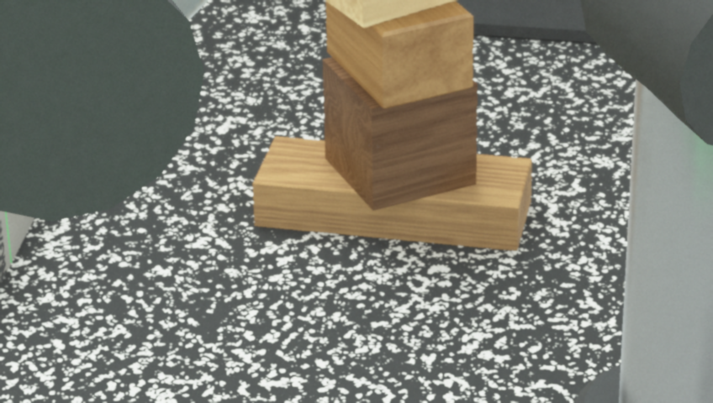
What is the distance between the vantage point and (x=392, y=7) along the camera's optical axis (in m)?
0.930

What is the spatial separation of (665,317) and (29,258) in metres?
0.316

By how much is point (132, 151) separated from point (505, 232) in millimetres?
474

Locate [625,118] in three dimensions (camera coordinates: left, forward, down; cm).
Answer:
(-12.5, 107.7, -3.8)

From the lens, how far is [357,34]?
0.948 metres

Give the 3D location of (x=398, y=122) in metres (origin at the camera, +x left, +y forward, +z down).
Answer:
(-0.017, 0.952, -0.032)

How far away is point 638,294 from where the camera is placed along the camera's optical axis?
784 millimetres

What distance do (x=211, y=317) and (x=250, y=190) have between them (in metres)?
0.101

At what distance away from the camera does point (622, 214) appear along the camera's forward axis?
39.57 inches

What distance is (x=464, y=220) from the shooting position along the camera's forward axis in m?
0.978

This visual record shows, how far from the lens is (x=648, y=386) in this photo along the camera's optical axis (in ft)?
2.614

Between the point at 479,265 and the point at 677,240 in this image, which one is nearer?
the point at 677,240

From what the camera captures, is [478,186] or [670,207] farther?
[478,186]

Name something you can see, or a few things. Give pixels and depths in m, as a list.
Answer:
- block [406,53]: 0.933 m

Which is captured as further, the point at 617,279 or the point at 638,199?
the point at 617,279

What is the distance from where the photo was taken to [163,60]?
50.9 centimetres

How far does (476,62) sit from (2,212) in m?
0.274

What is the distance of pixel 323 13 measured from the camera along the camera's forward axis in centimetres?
117.6
